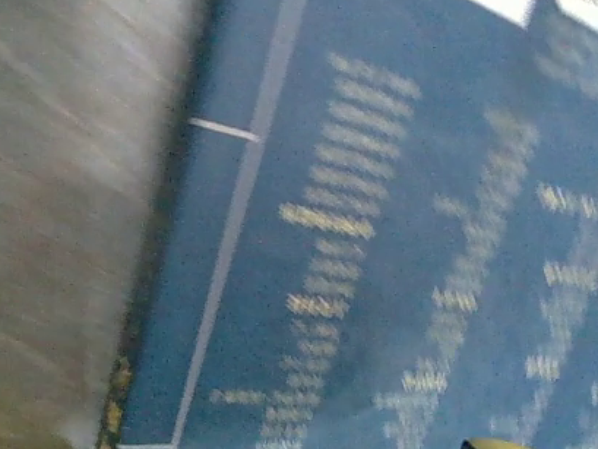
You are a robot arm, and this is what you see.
> ok so the point at (x=465, y=212) and the point at (x=0, y=18), which one is further away from the camera in this shot
Answer in JSON.
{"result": "point at (x=465, y=212)"}
